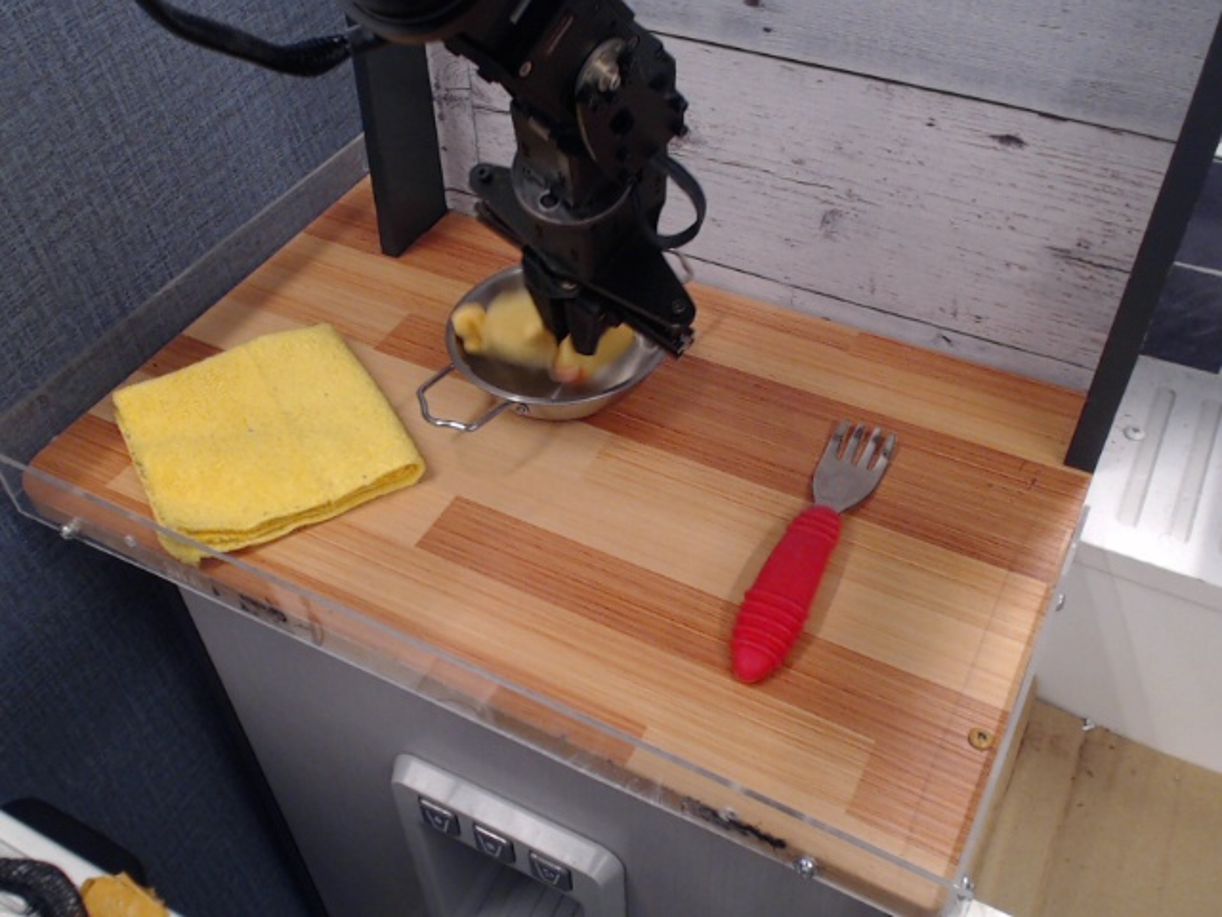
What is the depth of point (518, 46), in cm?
28.7
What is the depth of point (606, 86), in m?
0.315
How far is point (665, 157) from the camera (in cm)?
40.0
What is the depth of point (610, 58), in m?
0.311
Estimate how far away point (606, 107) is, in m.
0.322
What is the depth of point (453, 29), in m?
0.246
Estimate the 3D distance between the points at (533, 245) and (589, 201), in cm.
5.6
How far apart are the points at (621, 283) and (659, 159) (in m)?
0.045
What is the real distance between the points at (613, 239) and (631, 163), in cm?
5.1
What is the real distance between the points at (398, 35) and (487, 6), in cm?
2.1
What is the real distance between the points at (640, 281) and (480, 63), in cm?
14.4
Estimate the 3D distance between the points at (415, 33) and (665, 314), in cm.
17.7
